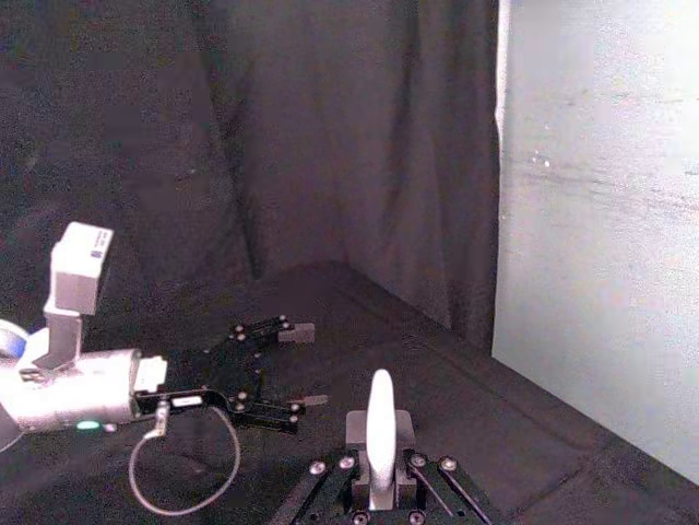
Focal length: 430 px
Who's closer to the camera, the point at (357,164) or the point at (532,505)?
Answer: The point at (532,505)
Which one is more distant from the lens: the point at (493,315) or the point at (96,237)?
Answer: The point at (493,315)
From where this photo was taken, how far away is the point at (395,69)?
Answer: Approx. 74.9 cm
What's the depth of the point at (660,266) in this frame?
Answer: Approx. 61.9 cm
